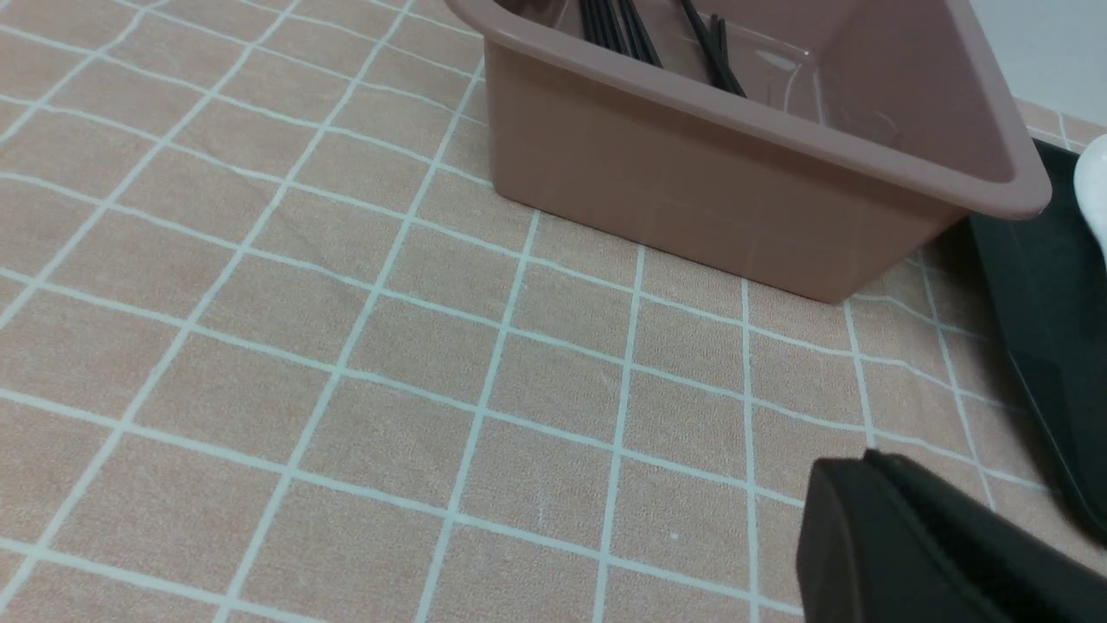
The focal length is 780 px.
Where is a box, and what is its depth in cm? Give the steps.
Pixel: (691, 191)
Opposite edges: (489, 151), (1036, 151)
Size in the image = 1036 - 489 = 547 px
Physical size: about 21.1 cm
Distance from the camera = focal length * physical size / size in the image = 780 * 21.1 / 547 = 30.1 cm
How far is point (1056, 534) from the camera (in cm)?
29.3
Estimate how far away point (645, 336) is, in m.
0.30
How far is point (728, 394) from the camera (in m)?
0.29
